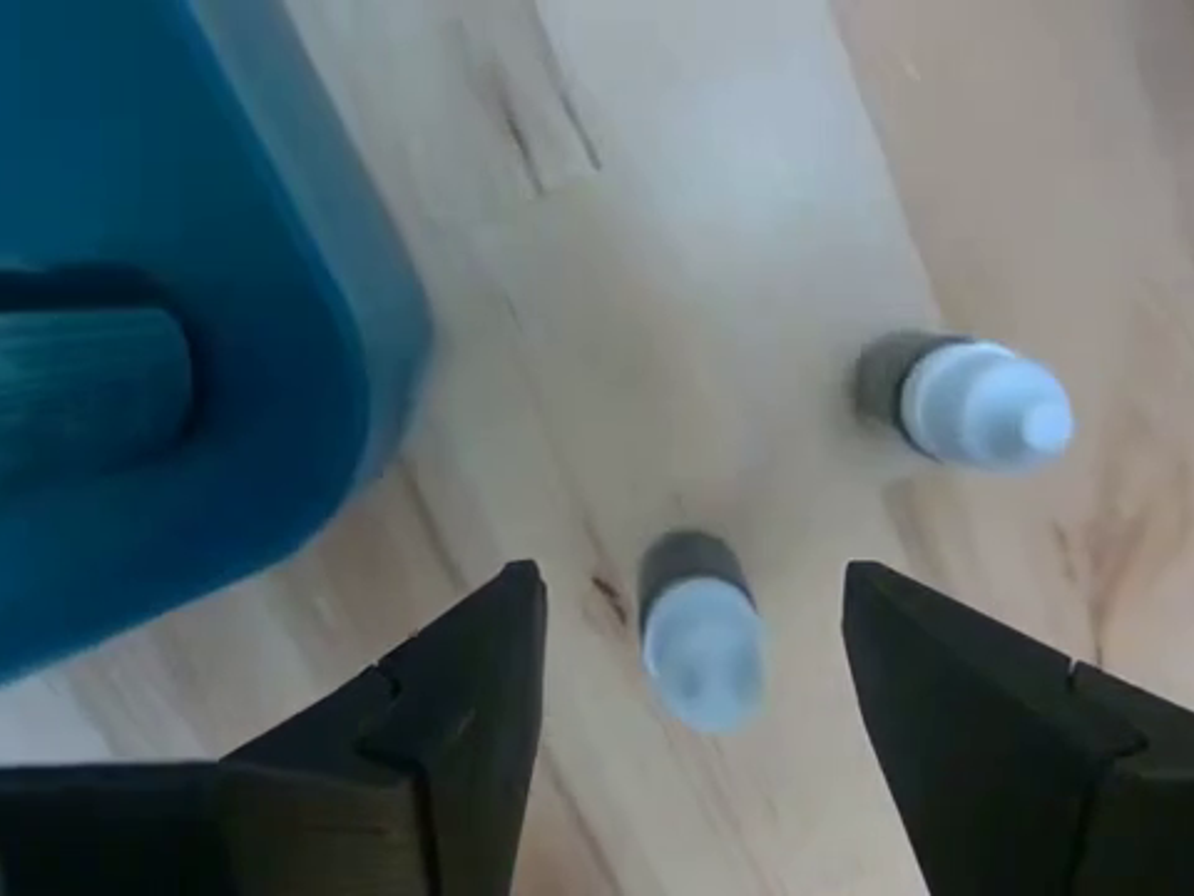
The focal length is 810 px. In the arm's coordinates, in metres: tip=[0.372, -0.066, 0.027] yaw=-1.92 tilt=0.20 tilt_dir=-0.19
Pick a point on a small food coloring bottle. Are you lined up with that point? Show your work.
Small food coloring bottle: pixel (697, 630)
Going straight down, the gripper lands at: (694, 575)
Offset right in the picture ≈ 0.000 m
Offset up in the picture ≈ -0.005 m
Picture right, in the arm's axes = (cos(yaw), sin(yaw)) = (cos(-1.92), sin(-1.92)) = (-0.342, -0.940)
Picture up, in the arm's axes = (-sin(yaw), cos(yaw)) = (0.940, -0.342)
Move = offset right × picture right + offset up × picture up = 0.000 × (-0.342, -0.940) + (-0.005) × (0.940, -0.342) = (-0.005, 0.002) m
Target = tip + move = (0.372, -0.066) + (-0.005, 0.002) = (0.367, -0.064) m
Length of the move = √((-0.005)² + 0.002²) = 0.005 m
Lined up (within 0.02 m)? 0.005 < 0.02, so yes
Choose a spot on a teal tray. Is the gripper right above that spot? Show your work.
Teal tray: pixel (70, 202)
Going straight down, the gripper lands at: (694, 575)
Offset right in the picture ≈ -0.104 m
Offset up in the picture ≈ 0.055 m
Picture right, in the arm's axes = (cos(yaw), sin(yaw)) = (cos(-1.92), sin(-1.92)) = (-0.342, -0.940)
Picture up, in the arm's axes = (-sin(yaw), cos(yaw)) = (0.940, -0.342)
Move = offset right × picture right + offset up × picture up = -0.104 × (-0.342, -0.940) + 0.055 × (0.940, -0.342) = (0.087, 0.079) m
Target = tip + move = (0.372, -0.066) + (0.087, 0.079) = (0.459, 0.013) m
Length of the move = √(0.087² + 0.079²) = 0.118 m
Lined up (within 0.02 m)? 0.118 ≥ 0.02, so no
